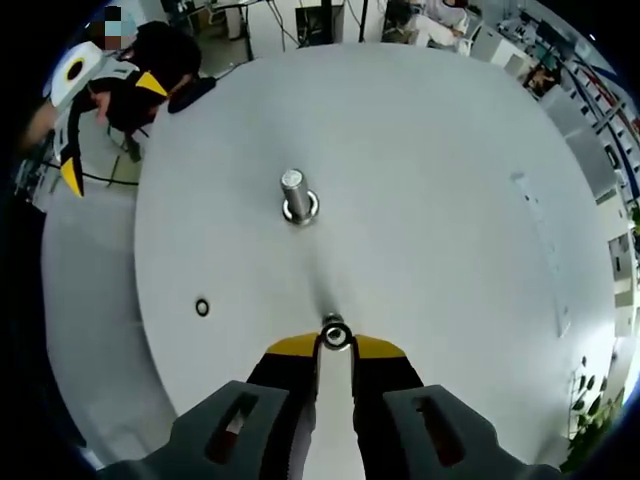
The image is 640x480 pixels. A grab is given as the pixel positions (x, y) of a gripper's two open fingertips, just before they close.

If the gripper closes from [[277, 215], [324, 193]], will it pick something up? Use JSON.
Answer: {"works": true}

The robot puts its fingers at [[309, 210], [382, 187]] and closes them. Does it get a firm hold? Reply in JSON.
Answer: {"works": false, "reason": "finger_hits_object"}

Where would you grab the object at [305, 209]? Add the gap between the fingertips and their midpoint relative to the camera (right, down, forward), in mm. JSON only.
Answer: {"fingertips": [[273, 209], [321, 187]], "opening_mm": 45, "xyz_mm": [-25, -39, 175]}

